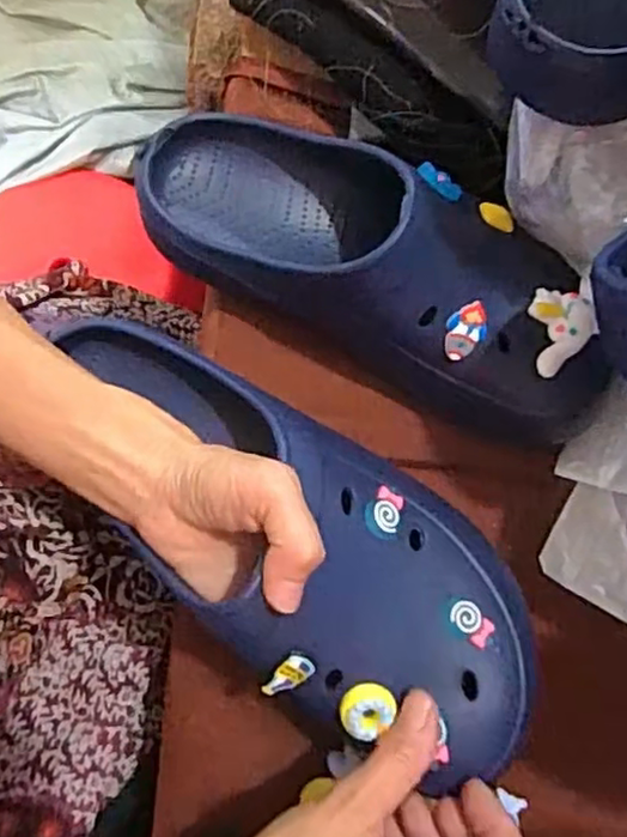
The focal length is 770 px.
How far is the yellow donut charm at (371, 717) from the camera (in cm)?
33.0
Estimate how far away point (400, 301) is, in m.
0.350
